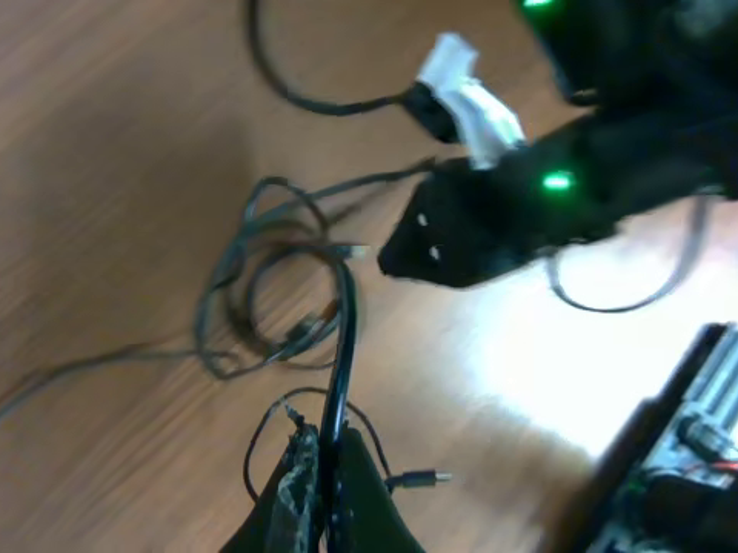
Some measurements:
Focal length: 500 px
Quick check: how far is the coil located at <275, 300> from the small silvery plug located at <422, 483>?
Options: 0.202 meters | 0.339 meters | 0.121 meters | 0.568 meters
0.202 meters
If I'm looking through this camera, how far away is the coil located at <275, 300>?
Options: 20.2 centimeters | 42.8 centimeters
42.8 centimeters
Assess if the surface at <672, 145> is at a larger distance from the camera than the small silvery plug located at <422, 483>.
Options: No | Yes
No
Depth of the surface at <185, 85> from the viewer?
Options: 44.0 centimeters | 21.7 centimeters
44.0 centimeters
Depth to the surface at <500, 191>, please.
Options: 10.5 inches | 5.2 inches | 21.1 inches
10.5 inches
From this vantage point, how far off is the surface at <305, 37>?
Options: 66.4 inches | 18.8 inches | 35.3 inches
18.8 inches
